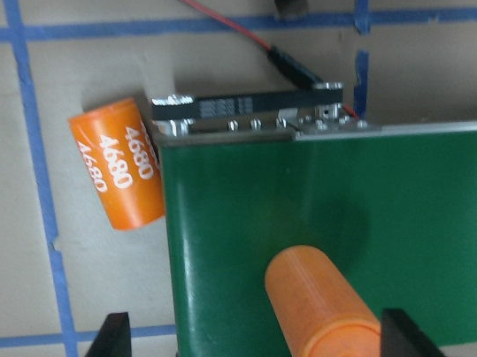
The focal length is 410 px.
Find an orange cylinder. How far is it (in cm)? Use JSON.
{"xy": [330, 330], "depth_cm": 19.4}
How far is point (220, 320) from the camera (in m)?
0.265
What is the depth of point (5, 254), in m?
0.320
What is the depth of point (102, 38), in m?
0.285
